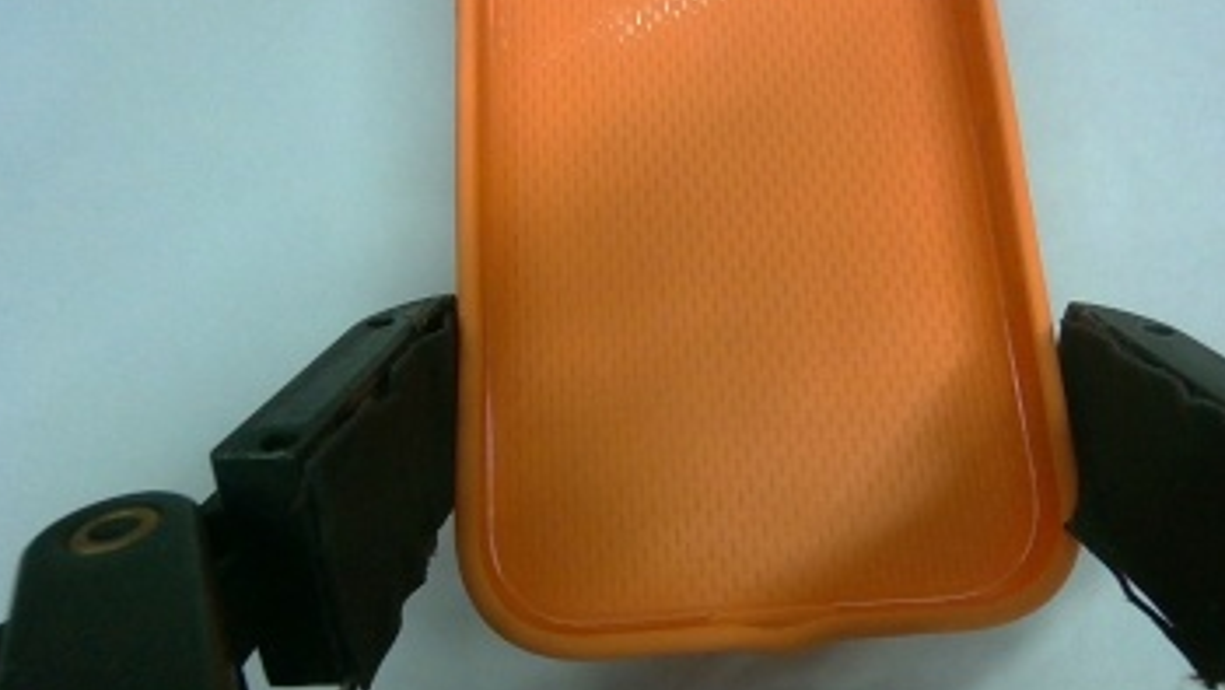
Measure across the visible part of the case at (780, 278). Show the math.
Real size ≈ 7.1 cm
Edge pixels: (460, 278), (1041, 278)
Size in pixels = 1041 - 460 = 581 px
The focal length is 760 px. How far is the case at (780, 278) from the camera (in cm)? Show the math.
Depth = focal length · real size / size in pixels = 760 · 7.1 / 581 = 9.3 cm
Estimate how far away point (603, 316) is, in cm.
9.7
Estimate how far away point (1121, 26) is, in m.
0.14
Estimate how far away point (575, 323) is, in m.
0.10
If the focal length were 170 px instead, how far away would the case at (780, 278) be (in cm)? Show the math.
Depth = focal length · real size / size in pixels = 170 · 7.1 / 581 = 2.1 cm
